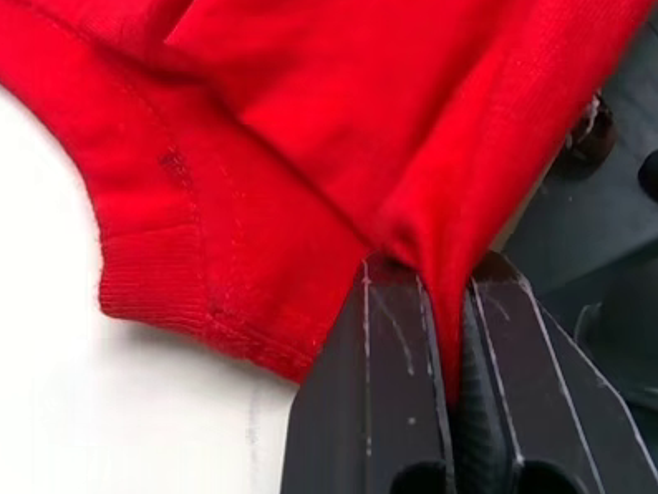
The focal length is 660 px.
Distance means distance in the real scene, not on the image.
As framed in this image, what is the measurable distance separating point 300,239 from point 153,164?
33mm

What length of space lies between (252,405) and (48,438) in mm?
39

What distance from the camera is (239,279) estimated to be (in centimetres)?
10.7

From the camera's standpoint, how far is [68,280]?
12.5 centimetres

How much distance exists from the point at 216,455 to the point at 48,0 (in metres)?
0.103

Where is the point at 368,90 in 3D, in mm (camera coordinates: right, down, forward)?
(7, -28, 114)

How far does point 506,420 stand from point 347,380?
0.63 inches

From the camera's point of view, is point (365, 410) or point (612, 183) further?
point (612, 183)

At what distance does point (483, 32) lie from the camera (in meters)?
0.109

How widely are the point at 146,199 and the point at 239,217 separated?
0.019 meters

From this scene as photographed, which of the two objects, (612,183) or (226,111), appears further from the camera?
(612,183)

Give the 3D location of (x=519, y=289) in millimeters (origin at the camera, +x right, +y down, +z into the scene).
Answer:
(22, 5, 75)

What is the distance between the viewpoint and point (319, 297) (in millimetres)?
106

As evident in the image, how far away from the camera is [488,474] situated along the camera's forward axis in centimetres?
6.5

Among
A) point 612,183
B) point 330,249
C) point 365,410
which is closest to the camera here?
point 365,410

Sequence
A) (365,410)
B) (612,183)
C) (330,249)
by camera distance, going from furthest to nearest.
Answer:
(612,183) > (330,249) > (365,410)

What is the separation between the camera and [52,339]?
123mm

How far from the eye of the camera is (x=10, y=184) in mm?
139

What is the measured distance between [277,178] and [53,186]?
0.161ft

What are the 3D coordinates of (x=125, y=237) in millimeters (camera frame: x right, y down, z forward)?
(-36, -2, 118)

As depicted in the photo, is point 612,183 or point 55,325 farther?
point 612,183

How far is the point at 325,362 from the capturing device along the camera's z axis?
71 millimetres

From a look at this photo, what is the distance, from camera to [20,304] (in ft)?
0.418
